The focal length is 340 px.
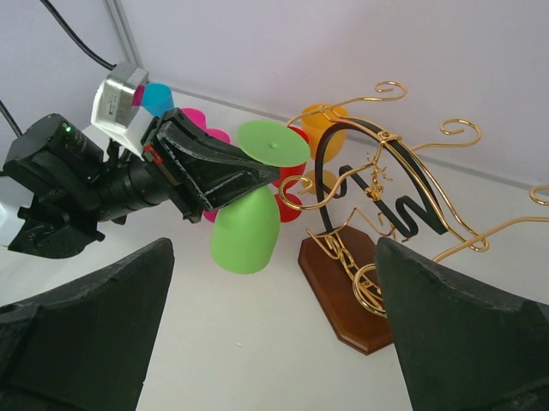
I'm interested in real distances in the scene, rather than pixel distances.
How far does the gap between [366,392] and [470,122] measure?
54.5 centimetres

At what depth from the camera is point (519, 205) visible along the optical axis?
653mm

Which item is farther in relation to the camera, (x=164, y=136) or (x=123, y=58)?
(x=123, y=58)

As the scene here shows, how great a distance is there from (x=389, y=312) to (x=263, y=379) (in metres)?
0.398

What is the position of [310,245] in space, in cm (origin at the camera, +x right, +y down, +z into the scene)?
(5.8, 7.1, 59.5)

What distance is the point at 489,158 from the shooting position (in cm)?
70.3

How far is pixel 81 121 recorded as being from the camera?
3.008ft

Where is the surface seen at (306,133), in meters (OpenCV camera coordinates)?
(0.050, -0.123, 0.571)

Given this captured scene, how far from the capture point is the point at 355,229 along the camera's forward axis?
62.7 cm

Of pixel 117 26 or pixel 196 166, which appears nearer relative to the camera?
pixel 196 166

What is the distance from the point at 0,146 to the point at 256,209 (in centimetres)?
73.9

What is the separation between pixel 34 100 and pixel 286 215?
66.8 centimetres

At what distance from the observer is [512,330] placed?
6.4cm

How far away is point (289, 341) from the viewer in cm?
50.0

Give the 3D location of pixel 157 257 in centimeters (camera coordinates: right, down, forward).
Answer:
(-4.6, 2.0, 12.8)

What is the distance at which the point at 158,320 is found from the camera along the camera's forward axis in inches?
5.13

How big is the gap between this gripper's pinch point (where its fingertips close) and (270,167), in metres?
0.192

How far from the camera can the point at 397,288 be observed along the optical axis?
0.402 feet

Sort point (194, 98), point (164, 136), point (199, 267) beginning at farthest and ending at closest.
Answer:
point (194, 98), point (199, 267), point (164, 136)

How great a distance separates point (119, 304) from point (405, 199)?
0.320 m

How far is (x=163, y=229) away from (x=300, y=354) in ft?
1.121

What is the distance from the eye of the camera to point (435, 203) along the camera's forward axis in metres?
0.308

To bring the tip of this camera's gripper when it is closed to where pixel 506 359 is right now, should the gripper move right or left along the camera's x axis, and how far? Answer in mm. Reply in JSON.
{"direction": "right", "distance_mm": 47}

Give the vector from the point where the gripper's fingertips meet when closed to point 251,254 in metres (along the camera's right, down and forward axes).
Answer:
(-0.027, 0.040, 0.234)

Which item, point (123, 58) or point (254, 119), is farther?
point (123, 58)

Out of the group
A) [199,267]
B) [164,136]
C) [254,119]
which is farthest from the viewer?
[254,119]

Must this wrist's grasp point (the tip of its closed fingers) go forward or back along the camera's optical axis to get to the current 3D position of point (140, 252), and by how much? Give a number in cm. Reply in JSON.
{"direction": "back", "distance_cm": 2.9}
